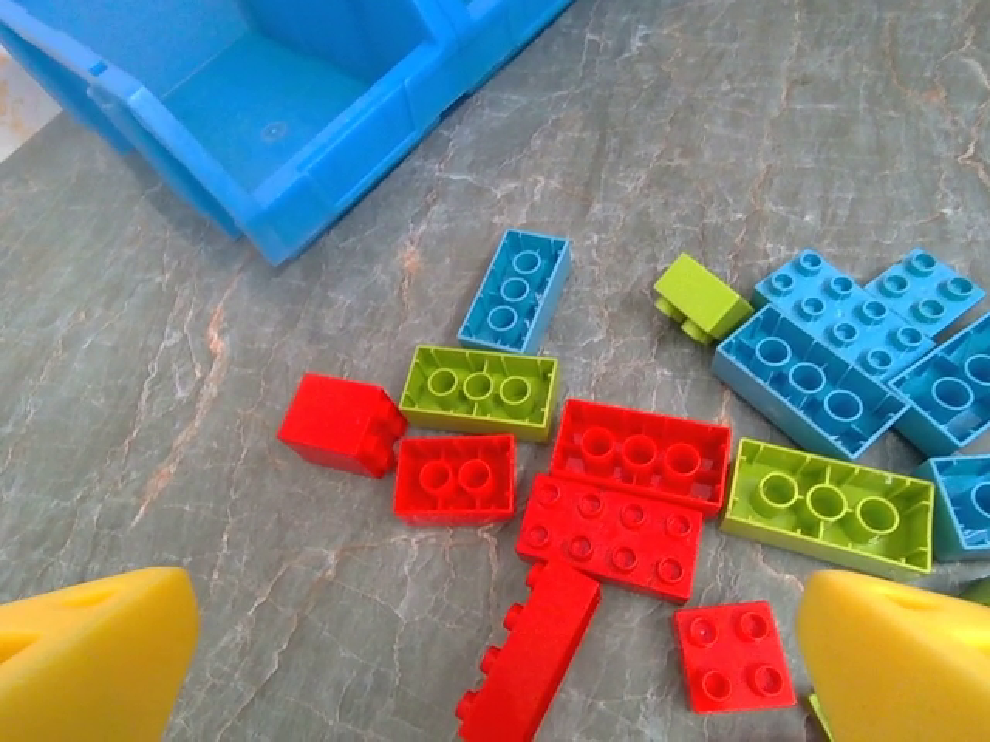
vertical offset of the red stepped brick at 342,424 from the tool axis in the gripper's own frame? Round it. 6 cm down.
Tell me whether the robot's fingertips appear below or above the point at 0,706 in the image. Above.
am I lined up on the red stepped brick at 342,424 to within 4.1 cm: No.
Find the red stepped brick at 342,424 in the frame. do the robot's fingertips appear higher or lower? Lower.
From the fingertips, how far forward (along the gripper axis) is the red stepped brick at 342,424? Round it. 15 cm.
